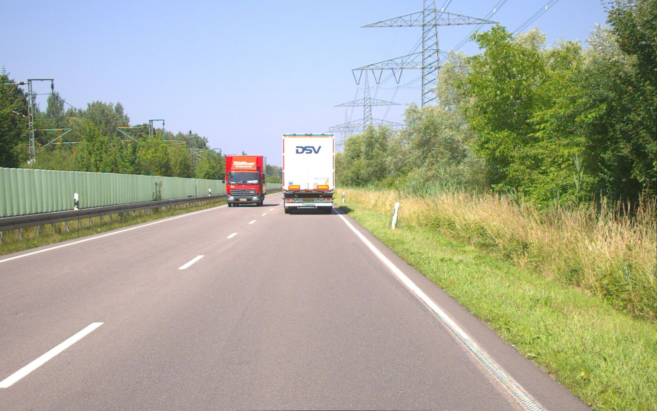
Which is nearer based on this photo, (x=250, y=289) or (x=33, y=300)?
(x=33, y=300)

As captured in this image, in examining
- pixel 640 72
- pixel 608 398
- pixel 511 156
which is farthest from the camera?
pixel 511 156

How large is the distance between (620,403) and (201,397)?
116 inches

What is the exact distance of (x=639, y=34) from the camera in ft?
75.1

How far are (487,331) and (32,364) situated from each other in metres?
4.73

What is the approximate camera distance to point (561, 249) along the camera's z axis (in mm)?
19156

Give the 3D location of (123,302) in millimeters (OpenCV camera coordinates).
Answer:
(-2598, 1287, 15017)

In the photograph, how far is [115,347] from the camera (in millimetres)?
10939

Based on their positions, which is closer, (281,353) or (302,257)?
(281,353)

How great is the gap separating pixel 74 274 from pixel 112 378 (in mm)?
11071

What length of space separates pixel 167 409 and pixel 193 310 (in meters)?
6.22

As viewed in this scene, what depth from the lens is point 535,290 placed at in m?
16.0

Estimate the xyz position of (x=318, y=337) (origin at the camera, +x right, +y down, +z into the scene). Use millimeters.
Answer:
(-83, 1352, 11750)

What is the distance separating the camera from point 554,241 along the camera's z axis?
66.2 feet

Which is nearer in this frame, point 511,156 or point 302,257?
point 302,257

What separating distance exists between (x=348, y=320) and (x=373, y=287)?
13.9ft

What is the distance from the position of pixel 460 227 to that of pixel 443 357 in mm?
23027

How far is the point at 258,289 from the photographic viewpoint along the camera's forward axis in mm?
16991

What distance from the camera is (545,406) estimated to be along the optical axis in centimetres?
815

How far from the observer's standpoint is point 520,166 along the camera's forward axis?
123 ft

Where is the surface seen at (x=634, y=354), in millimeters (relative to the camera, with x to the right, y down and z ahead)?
(2556, 1261, 9725)

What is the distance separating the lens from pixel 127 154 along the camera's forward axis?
68587 millimetres

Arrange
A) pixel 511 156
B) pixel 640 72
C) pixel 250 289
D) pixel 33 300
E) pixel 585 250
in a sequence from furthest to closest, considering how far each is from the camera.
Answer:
pixel 511 156 → pixel 640 72 → pixel 585 250 → pixel 250 289 → pixel 33 300
